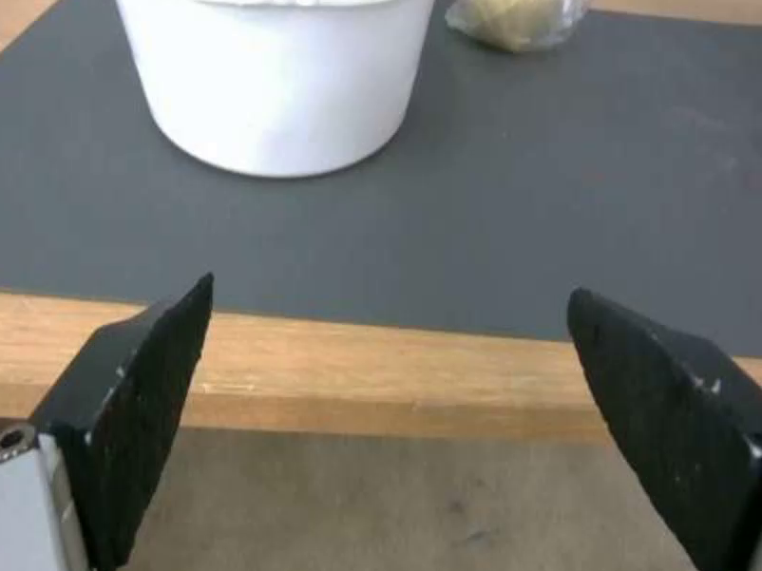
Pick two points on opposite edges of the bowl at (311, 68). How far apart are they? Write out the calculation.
Physical span: about 17.7 cm
Edge pixels: (136, 68), (417, 68)
Span in the image = 417 - 136 = 281 px
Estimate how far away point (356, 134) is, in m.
0.29
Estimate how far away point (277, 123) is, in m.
0.26
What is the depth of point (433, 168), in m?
0.31
